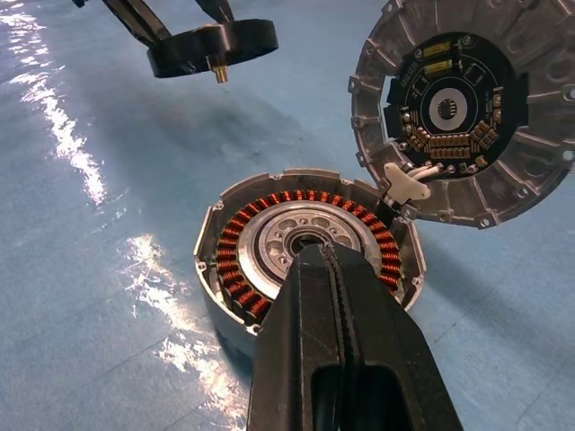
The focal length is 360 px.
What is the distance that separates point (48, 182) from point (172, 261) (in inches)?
4.39

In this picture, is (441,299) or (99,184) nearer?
(441,299)

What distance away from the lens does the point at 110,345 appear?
0.493 ft

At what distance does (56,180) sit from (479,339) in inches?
9.99

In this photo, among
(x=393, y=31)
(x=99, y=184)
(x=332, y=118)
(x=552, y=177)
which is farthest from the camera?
(x=332, y=118)

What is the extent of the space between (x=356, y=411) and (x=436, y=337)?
0.352 ft

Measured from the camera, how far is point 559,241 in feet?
0.640

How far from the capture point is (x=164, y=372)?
0.144 metres

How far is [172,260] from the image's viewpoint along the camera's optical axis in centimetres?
18.3

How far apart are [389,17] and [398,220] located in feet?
0.278

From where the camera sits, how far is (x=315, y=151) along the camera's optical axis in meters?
0.251

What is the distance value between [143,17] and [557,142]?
0.244 metres

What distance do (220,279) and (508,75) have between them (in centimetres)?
12.6

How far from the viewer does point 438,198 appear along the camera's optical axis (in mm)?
148

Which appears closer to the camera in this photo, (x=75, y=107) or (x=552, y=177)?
(x=552, y=177)

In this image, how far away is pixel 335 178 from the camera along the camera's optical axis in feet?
0.597

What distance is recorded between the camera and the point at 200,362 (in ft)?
0.480

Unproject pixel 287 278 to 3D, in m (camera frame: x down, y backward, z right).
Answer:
(0.015, -0.083, 0.001)

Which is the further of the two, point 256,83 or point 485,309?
point 256,83

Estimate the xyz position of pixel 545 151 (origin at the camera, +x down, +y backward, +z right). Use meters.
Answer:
(-0.021, -0.111, 0.083)

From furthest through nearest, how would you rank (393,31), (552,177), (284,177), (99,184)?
(99,184)
(284,177)
(393,31)
(552,177)

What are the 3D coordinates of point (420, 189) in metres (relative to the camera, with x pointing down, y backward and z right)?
(-0.012, -0.152, 0.059)

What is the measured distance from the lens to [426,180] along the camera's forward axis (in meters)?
0.151
